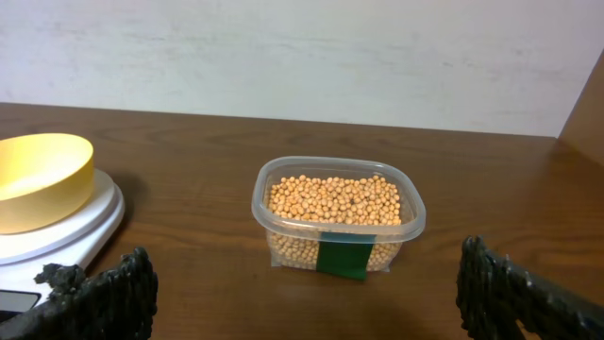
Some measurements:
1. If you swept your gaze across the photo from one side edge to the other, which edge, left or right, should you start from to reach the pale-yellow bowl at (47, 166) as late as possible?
right
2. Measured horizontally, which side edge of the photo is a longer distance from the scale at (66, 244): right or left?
right
